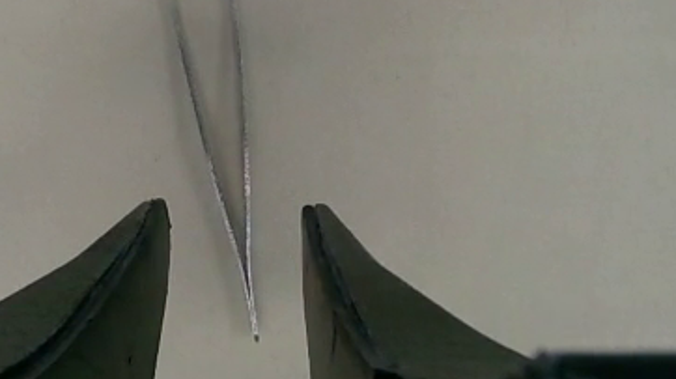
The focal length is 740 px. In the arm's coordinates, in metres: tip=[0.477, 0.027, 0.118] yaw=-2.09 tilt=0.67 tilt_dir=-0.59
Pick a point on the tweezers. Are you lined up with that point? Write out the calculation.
Tweezers: pixel (241, 245)
Going straight down, the gripper lands at: (235, 122)
Gap right in the image ≈ 0.001 m
Gap up in the image ≈ -0.043 m
Image right, in the arm's axes = (cos(yaw), sin(yaw)) = (cos(-2.09), sin(-2.09)) = (-0.496, -0.868)
Image up, in the arm's axes = (-sin(yaw), cos(yaw)) = (0.868, -0.496)
Move = gap right × image right + gap up × image up = 0.001 × (-0.496, -0.868) + (-0.043) × (0.868, -0.496) = (-0.038, 0.020) m
Target = tip + move = (0.477, 0.027) + (-0.038, 0.020) = (0.439, 0.047) m
Length of the move = √((-0.038)² + 0.020²) = 0.043 m
Lined up (within 0.02 m)? 0.043 ≥ 0.02, so no
